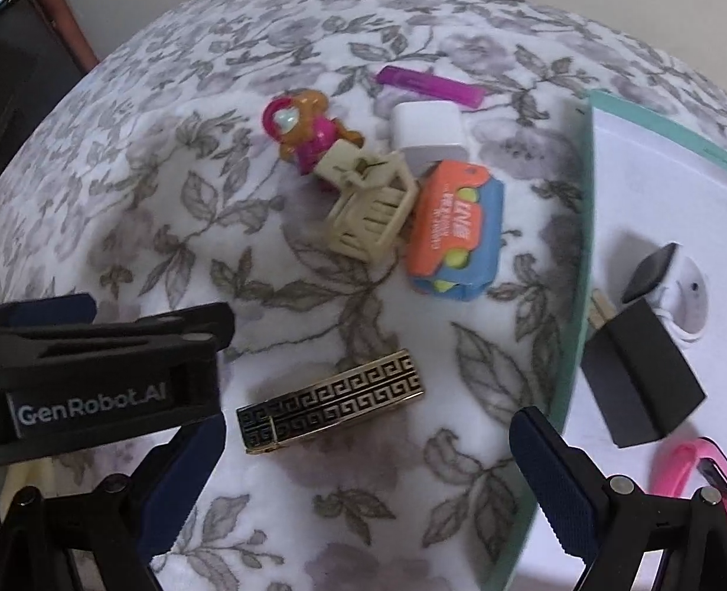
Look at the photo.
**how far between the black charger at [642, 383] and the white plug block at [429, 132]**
About 15.7 centimetres apart.

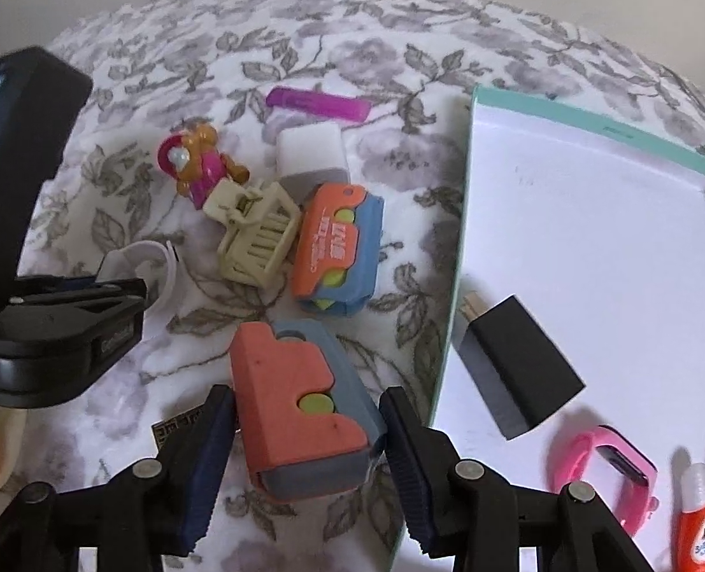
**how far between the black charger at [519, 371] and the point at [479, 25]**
About 35.2 centimetres apart.

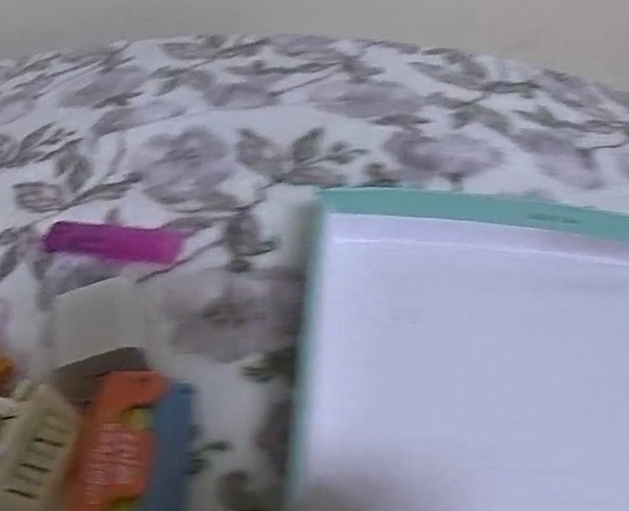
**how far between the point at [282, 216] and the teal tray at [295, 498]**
About 16.7 centimetres apart.

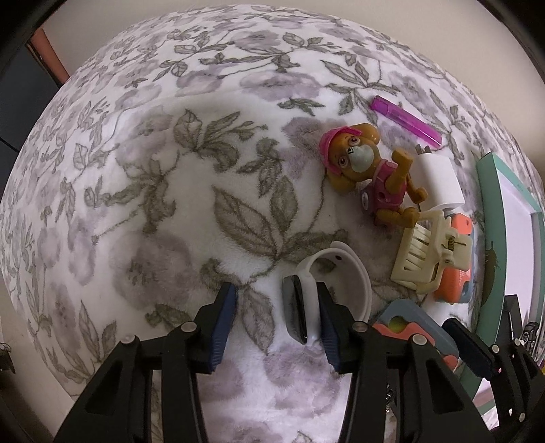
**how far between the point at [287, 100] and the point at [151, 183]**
About 13.1 centimetres apart.

